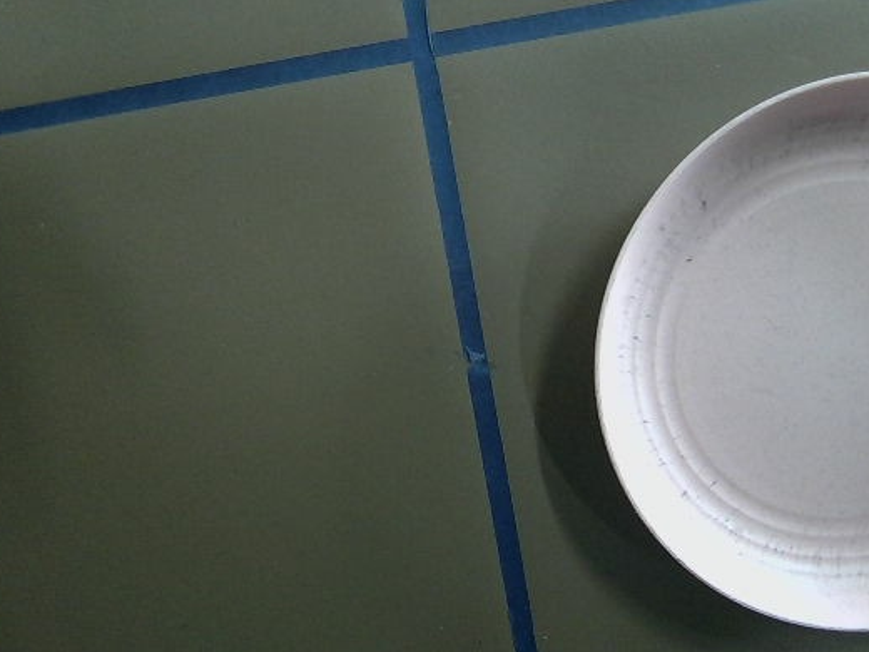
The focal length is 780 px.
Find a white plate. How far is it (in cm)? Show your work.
Pixel: (796, 326)
Edges: (793, 91), (793, 621)
Apparent span = 621 - 91 = 530 px
Physical span ~ 22.0 cm
Depth = focal length * physical span / apparent span = 780 * 22.0 / 530 = 32.4 cm
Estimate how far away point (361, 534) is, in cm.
35.0
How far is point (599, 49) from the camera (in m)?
0.332
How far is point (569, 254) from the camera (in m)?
0.342
